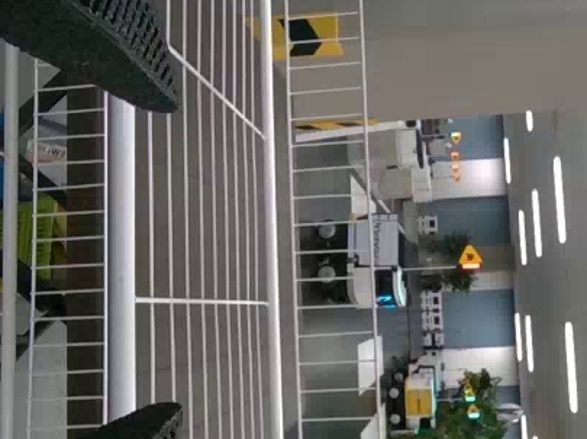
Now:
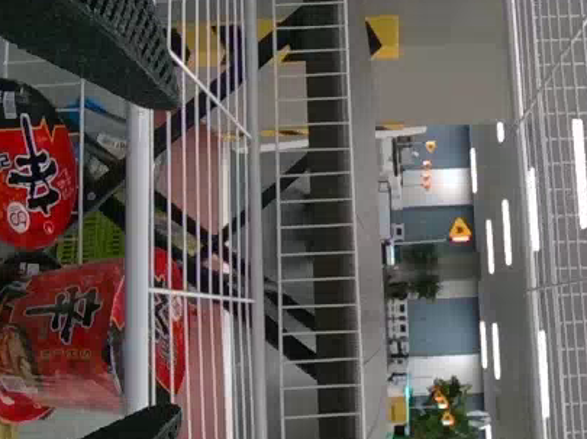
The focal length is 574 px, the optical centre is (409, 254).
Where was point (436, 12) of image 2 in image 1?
out of view
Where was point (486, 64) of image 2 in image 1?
[522, 51]
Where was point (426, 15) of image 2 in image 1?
[460, 1]
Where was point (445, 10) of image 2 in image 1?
out of view
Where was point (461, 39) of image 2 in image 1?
[496, 26]
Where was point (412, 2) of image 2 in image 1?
out of view
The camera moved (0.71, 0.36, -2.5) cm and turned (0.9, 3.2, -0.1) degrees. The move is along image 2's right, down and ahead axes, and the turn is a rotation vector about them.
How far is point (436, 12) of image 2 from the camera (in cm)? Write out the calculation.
Match in image 1: out of view, so can't triangulate
Depth ≈ 165.8 cm
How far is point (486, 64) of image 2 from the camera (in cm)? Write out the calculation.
Match in image 1: (522, 51)
Lens distortion: small
With the camera's turn undone = (522, 51) rotated by (-0.9, -3.2, 0.1) degrees = (489, 63)
Shift in x = 489 − 486 = 3 px, too small to triangulate
Depth ≈ 182.1 cm
